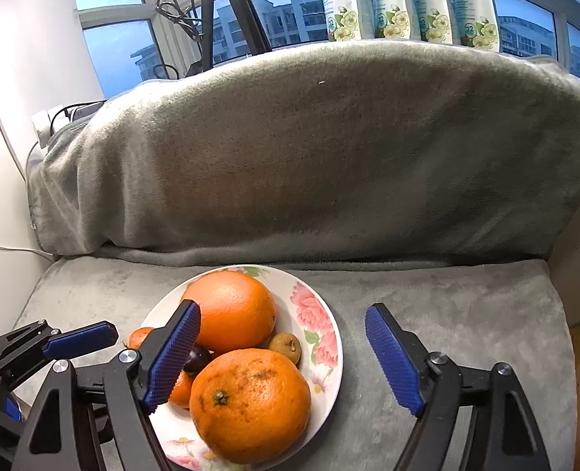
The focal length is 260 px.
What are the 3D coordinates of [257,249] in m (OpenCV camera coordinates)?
(-0.034, 0.015, 0.269)

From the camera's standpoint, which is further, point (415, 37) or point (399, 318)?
point (415, 37)

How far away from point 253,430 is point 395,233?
7.36 inches

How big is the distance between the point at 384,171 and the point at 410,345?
134mm

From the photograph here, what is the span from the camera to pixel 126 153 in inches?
8.35

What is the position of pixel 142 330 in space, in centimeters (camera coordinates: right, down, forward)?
(-11.5, 7.5, 16.7)

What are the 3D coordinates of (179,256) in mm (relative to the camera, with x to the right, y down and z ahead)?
(-138, 27, 302)

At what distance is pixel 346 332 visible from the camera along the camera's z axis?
19.3 cm

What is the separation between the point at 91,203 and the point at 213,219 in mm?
176

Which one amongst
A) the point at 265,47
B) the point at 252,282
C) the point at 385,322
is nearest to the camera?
the point at 385,322

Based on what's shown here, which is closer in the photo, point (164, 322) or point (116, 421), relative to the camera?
point (116, 421)

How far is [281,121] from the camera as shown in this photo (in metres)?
0.168

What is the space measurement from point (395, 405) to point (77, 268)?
1.669 ft

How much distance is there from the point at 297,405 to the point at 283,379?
0.63 inches

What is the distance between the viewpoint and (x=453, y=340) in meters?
0.161

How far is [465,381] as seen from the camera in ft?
0.204

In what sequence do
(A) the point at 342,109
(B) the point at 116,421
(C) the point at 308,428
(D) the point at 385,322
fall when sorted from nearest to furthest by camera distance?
(B) the point at 116,421 < (D) the point at 385,322 < (C) the point at 308,428 < (A) the point at 342,109

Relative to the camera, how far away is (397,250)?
226mm

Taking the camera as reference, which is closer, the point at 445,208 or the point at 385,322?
the point at 385,322

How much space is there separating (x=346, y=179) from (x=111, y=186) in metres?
0.256

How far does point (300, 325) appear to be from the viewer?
0.622ft

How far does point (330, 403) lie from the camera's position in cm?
12.7

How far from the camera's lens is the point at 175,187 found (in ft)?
0.712
